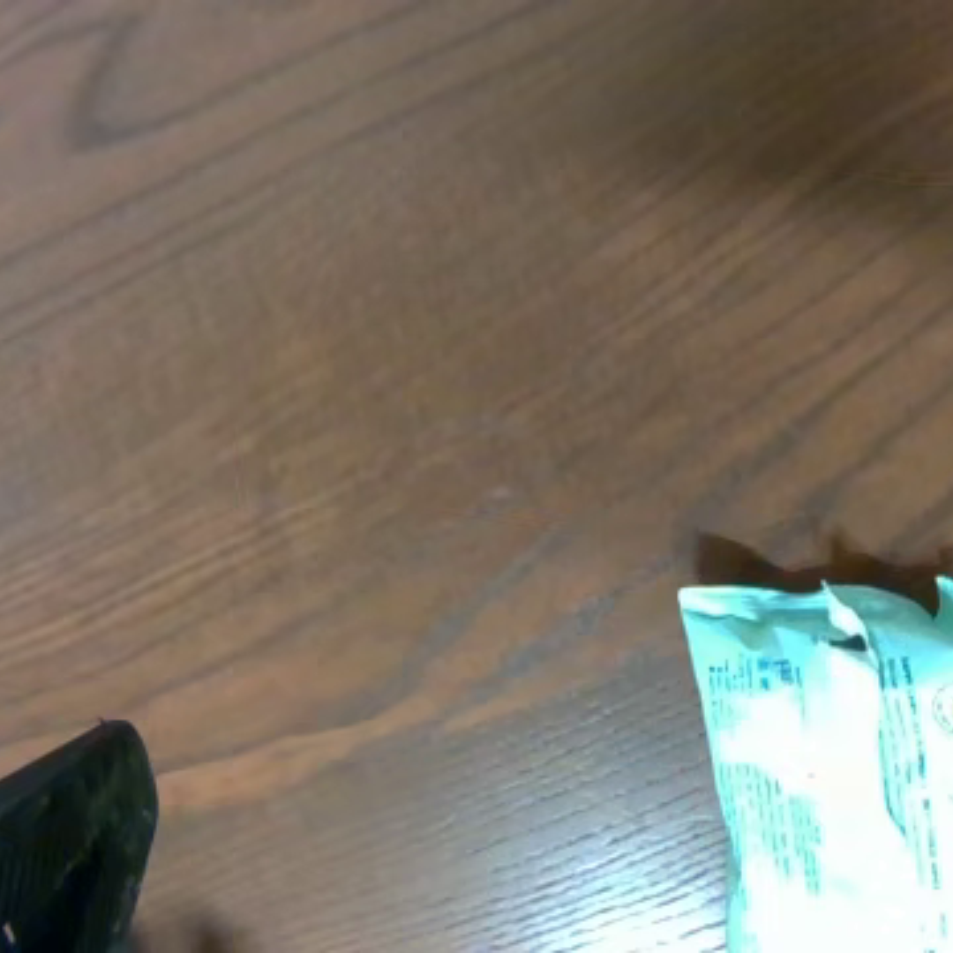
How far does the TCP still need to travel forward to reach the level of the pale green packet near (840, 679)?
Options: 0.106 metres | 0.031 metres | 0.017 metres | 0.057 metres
0.106 metres
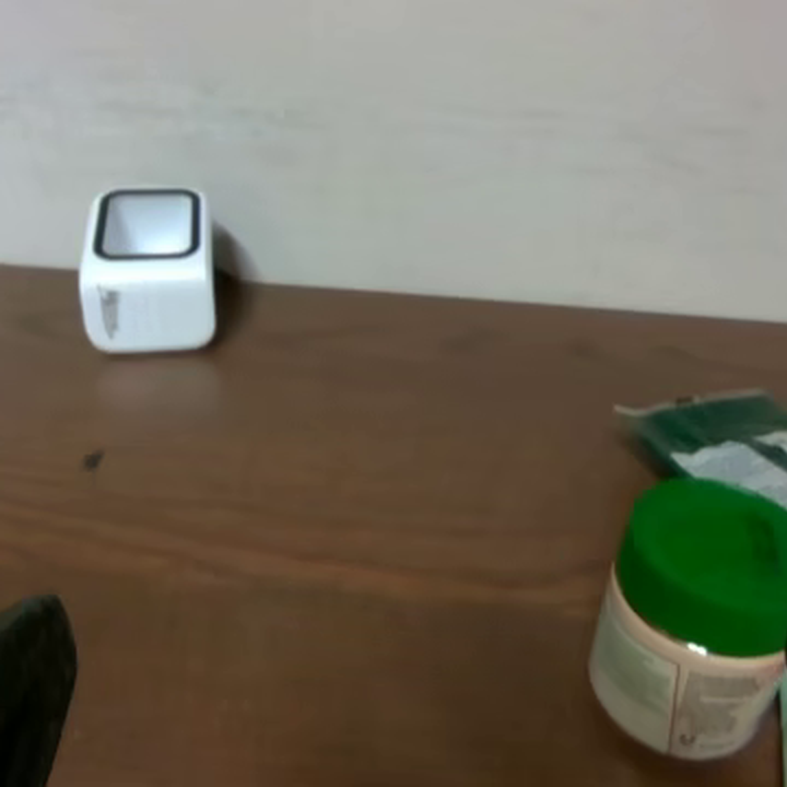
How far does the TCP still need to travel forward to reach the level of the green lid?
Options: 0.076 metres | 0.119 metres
0.119 metres
